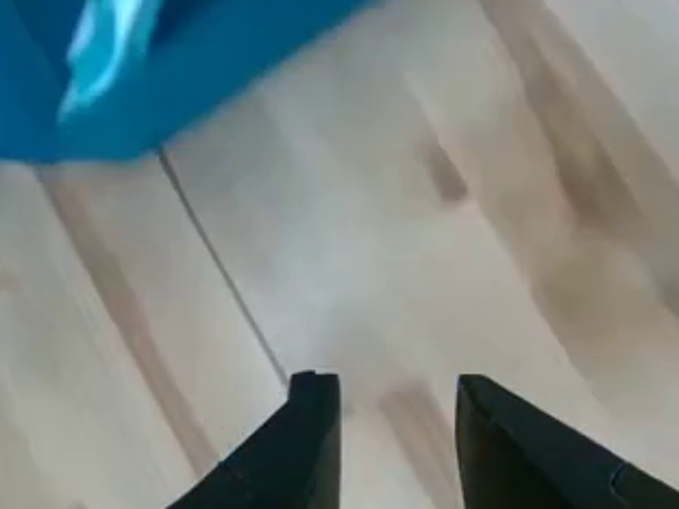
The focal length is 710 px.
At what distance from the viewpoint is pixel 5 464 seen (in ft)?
0.845

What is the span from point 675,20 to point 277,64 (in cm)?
12.9

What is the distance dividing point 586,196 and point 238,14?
12.1cm

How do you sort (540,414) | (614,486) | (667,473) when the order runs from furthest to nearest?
(667,473) > (540,414) > (614,486)

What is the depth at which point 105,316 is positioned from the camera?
25.4cm

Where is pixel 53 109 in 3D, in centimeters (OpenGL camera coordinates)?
(-9.6, 4.8, -24.0)

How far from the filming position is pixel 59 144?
20.2cm

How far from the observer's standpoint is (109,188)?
0.839 ft

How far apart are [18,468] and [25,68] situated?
14.3cm

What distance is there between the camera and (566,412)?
226 mm

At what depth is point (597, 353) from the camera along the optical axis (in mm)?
226

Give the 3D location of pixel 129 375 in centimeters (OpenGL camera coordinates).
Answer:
(-7.5, -4.3, -25.1)

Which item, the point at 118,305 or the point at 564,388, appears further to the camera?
the point at 118,305

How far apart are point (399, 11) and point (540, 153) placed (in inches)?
2.64

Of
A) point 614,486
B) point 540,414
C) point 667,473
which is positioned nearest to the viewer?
point 614,486

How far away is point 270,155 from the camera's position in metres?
0.247

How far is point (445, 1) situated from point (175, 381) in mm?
159

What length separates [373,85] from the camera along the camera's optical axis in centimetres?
24.2

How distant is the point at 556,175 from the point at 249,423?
132 mm

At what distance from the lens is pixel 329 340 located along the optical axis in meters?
0.240

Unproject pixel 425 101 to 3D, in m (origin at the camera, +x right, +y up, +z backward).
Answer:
(0.029, 0.051, -0.239)

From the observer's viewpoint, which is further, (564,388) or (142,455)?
(142,455)

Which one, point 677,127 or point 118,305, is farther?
point 118,305
